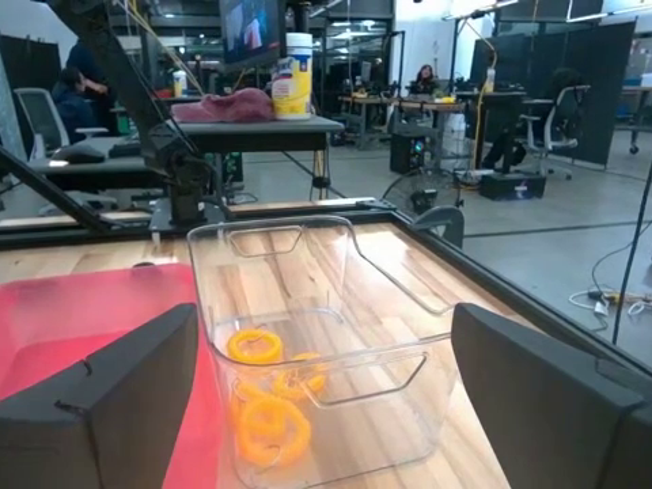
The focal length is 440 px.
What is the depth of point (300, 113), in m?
1.159
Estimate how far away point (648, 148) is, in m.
5.236
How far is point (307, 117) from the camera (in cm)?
116.3
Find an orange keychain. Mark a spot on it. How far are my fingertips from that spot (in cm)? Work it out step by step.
Where the fingertips would meet: pixel (329, 320), depth ≈ 10.9 cm
Orange keychain: pixel (270, 453), depth ≈ 27.5 cm
Forward = object depth − fingertip depth = 27.5 − 10.9 = 16.6 cm
Right of the fingertips ≈ -2.0 cm
Down from the fingertips ≈ 11.2 cm
Distance = √(forward² + right² + down²) = √(16.6² + (-2.0)² + 11.2²) = 20.1 cm
